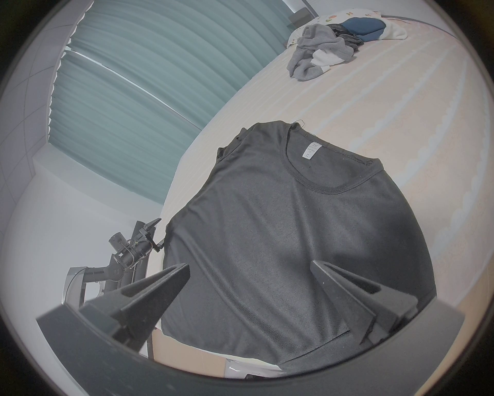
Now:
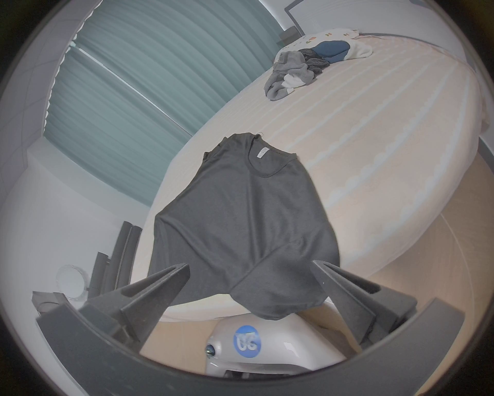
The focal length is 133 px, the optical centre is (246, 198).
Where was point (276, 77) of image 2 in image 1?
[303, 54]
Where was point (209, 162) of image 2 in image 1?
[226, 161]
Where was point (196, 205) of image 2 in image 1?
[214, 223]
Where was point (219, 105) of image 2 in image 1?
[228, 94]
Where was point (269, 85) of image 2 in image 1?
[294, 64]
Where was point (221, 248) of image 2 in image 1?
[260, 302]
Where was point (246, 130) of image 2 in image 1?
[273, 118]
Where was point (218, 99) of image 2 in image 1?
[227, 88]
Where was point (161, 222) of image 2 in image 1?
[173, 236]
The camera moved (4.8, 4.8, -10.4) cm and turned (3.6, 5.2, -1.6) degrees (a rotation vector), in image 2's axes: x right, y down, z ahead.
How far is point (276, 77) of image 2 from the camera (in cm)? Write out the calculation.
Match in image 1: (303, 54)
Lens distortion: too large to triangulate
Depth by eye ~ 42.8 cm
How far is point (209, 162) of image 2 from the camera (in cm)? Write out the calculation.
Match in image 1: (226, 161)
Lens distortion: small
Without the rotation = (226, 161) rotated by (-3.6, -5.2, 1.6) degrees = (215, 169)
Shift in y = 169 - 162 = 7 px, too small to triangulate
Depth by eye ~ 46.8 cm
